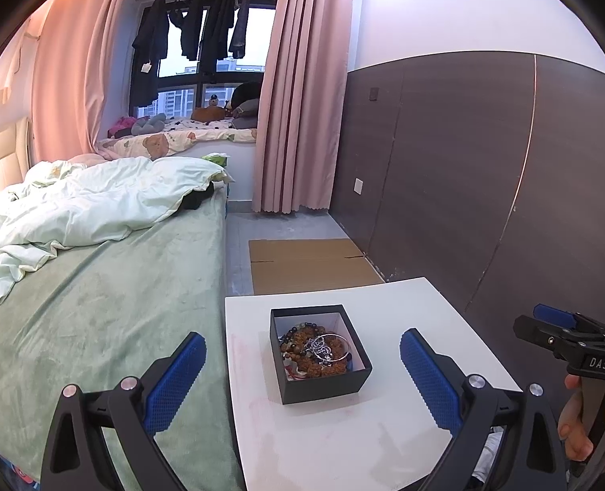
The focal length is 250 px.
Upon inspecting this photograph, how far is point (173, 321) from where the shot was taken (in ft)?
1.145

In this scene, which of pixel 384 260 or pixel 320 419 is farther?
pixel 384 260

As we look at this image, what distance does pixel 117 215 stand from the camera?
54.5 cm

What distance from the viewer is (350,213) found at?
66.21 inches

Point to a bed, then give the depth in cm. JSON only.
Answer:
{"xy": [104, 287], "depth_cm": 38.0}

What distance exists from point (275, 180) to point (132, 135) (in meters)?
1.373

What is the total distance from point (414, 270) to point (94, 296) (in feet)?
3.861

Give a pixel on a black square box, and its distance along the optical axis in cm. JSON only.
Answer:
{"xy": [324, 381], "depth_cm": 24.2}

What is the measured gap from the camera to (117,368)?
0.244 metres

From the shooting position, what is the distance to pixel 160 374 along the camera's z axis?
6.9 cm

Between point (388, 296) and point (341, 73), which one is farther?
point (341, 73)

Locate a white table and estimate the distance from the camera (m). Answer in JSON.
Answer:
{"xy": [343, 438], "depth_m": 0.219}

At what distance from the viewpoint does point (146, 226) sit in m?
0.606

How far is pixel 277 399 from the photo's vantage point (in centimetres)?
26.2

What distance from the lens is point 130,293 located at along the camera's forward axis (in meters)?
0.382

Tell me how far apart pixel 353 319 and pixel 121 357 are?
391 mm

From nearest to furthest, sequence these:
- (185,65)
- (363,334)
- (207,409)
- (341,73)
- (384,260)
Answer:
1. (207,409)
2. (363,334)
3. (384,260)
4. (341,73)
5. (185,65)

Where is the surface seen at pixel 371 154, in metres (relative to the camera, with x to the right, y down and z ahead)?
(0.416, -0.555, 1.371)

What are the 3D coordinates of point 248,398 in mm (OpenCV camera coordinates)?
(-68, 189, 257)

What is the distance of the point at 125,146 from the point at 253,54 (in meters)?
1.624

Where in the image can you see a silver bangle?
(332, 349)

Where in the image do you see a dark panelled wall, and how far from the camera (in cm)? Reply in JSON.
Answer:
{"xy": [483, 167], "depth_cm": 65.4}
